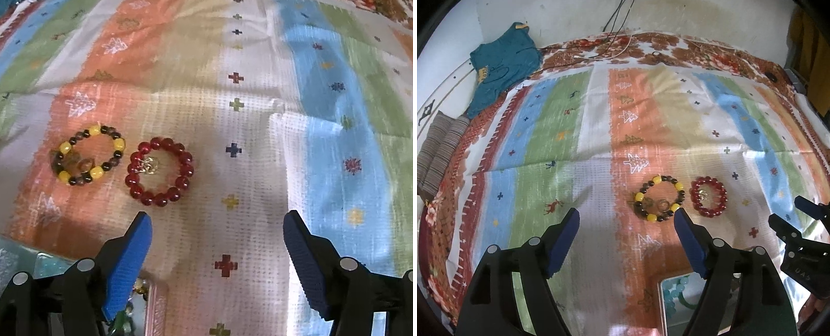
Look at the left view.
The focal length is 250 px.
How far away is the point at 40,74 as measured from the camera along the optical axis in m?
0.295

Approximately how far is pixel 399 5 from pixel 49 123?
0.945 m

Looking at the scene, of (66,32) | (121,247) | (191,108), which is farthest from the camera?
(66,32)

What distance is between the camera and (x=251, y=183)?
23.0 centimetres

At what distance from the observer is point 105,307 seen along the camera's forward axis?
6.4 cm

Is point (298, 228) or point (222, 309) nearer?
point (298, 228)

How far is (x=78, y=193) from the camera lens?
22.4cm

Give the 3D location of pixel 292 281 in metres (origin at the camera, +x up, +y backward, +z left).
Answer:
(-0.095, -0.180, -0.070)

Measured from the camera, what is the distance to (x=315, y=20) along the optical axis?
1.265 ft

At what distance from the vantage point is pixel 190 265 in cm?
19.7

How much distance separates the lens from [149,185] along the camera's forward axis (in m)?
0.231

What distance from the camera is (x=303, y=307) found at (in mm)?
173

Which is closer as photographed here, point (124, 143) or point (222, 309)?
point (222, 309)

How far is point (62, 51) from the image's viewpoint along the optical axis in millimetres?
321

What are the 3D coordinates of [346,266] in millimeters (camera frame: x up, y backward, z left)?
(-35, -70, -48)

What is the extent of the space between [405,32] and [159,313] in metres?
0.806

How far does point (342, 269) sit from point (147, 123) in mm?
238

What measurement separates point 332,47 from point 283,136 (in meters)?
0.239

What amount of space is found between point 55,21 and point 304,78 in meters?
0.494

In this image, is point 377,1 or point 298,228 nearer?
point 298,228

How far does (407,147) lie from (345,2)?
1.498ft

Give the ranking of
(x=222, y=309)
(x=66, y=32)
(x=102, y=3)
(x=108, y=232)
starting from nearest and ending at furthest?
(x=222, y=309), (x=108, y=232), (x=66, y=32), (x=102, y=3)

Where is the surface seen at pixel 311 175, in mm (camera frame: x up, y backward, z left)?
(-9, -236, -108)
